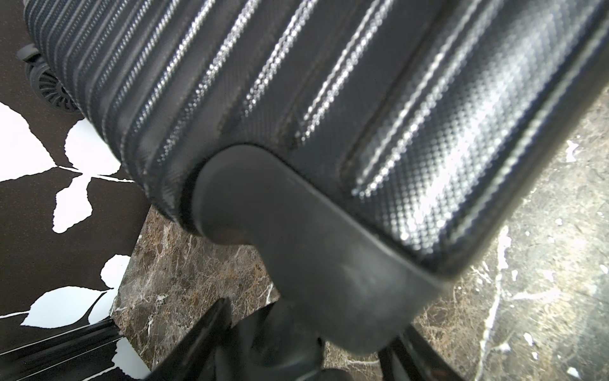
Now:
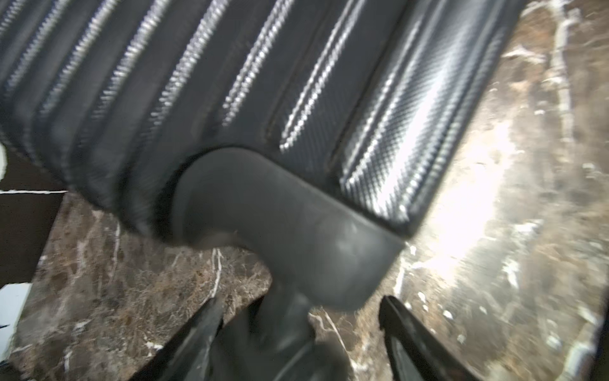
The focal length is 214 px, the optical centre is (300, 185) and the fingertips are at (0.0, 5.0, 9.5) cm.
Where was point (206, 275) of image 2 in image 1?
[263, 270]
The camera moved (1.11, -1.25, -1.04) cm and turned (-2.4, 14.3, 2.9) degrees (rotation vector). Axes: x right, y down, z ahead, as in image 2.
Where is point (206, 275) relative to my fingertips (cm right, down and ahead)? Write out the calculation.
In image 1: (263, 270)
Lens distortion: small
Corrected for the turn = (263, 270) rotated by (2.4, -14.3, -2.9) degrees = (210, 269)
Shift in y = 269 - 275 = -6 px, too small to triangulate
Depth ≈ 29.6 cm
Right of the camera ≈ -13.1 cm
Down from the camera ≈ 11.7 cm
Offset = (right, down, depth) - fingertips = (-13.1, 11.7, 29.6) - (0.0, 5.0, 9.5) = (-13.1, 6.7, 20.1) cm
Between the fingers? no
